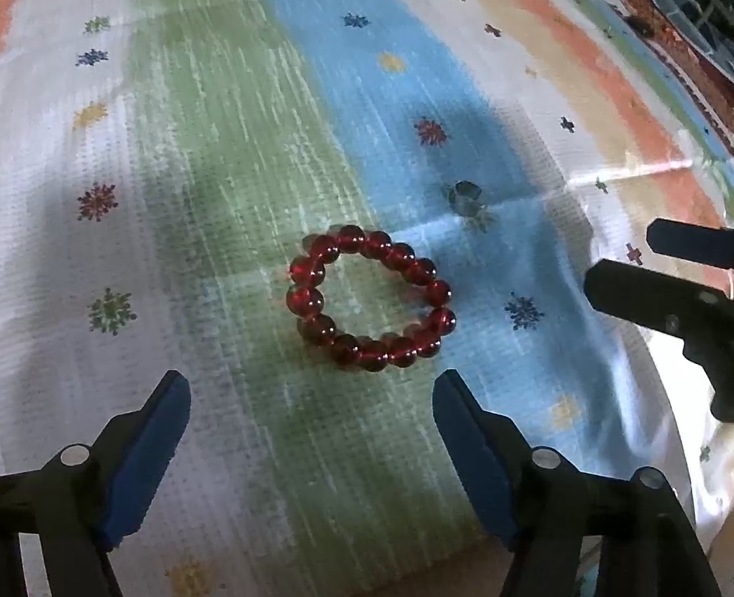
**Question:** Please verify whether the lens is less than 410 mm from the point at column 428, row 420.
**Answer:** yes

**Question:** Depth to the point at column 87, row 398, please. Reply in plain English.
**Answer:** The camera is 128 mm from the point at column 87, row 398.

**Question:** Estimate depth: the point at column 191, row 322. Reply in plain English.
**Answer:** Estimated at 151 mm.

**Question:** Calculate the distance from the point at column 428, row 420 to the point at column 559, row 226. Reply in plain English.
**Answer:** About 146 mm.

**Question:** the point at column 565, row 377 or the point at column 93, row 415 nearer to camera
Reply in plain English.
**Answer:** The point at column 93, row 415 sits closer.

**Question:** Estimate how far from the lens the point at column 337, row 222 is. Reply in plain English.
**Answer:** I'd say 186 mm.

